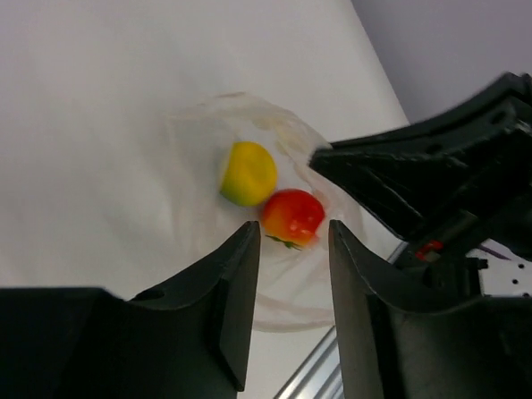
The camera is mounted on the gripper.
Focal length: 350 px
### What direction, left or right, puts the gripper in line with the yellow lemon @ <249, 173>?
left

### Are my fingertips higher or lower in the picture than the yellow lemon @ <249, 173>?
lower

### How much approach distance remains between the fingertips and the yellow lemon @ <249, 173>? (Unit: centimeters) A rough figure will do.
approx. 18 cm

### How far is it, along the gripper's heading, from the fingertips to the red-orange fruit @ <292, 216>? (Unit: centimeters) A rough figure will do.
approx. 15 cm

